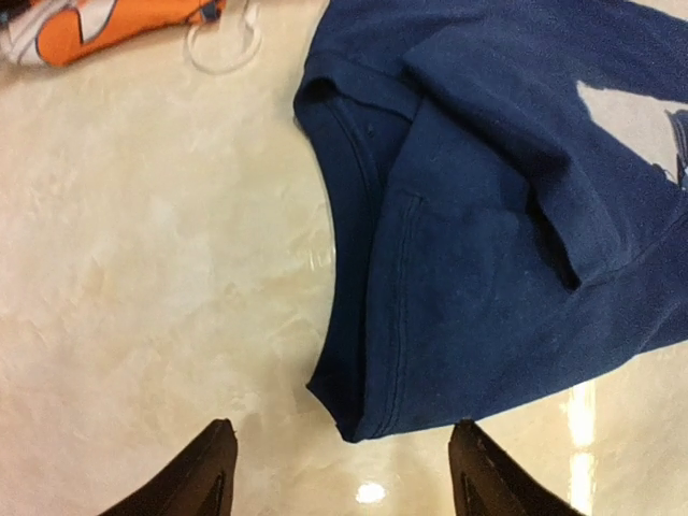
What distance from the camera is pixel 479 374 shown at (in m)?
0.150

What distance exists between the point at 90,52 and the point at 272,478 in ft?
0.931

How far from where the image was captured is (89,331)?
15.5 centimetres

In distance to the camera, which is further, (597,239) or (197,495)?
(597,239)

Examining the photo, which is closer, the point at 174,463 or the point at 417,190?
the point at 174,463

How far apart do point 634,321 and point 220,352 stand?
0.710ft

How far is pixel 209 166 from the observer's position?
173 mm

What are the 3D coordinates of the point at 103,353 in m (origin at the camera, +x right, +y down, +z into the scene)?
(-0.120, 0.051, 0.154)

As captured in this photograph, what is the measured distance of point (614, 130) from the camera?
0.608 feet

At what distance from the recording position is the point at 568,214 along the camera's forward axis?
0.144 meters

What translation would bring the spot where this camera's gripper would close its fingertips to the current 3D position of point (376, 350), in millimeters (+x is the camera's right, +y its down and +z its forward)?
(14, -12, 53)

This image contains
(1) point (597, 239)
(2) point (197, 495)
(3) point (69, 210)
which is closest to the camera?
(2) point (197, 495)

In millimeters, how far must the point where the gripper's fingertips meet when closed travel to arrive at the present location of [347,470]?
72

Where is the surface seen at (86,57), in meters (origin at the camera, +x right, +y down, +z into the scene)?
(-0.176, -0.135, 0.186)

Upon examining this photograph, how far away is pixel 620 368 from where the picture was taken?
0.158m

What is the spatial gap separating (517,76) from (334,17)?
113 mm

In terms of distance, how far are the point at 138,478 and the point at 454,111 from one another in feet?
0.803

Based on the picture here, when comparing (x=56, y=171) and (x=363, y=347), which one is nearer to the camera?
(x=363, y=347)

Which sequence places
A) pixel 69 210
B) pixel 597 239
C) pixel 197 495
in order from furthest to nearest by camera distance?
pixel 69 210 > pixel 597 239 > pixel 197 495

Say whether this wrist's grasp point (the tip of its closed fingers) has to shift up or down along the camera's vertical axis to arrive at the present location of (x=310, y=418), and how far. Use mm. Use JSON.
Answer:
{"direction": "down", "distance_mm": 22}

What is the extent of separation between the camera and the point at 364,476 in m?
0.147

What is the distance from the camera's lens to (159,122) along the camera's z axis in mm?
177

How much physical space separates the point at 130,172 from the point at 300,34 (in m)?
0.125

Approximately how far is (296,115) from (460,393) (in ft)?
0.501

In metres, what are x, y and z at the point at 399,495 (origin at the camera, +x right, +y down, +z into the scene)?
(0.027, 0.114, 0.145)

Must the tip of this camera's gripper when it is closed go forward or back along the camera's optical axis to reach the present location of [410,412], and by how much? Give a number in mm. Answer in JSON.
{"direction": "forward", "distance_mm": 50}

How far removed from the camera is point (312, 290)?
16.3 centimetres
